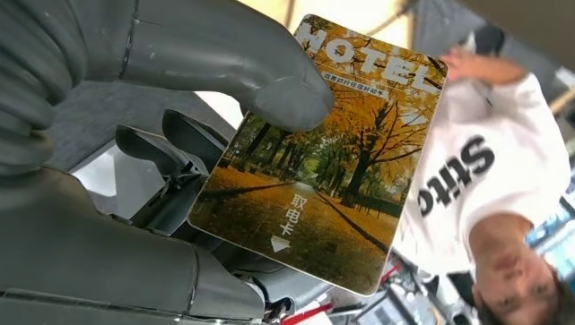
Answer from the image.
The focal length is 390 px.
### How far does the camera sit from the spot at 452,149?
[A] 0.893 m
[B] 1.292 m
A

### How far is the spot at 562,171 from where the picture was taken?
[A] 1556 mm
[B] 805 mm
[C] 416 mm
B

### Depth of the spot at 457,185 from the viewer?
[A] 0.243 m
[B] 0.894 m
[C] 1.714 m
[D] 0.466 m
B

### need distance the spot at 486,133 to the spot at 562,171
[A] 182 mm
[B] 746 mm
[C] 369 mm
A

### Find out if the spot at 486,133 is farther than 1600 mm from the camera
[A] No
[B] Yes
A

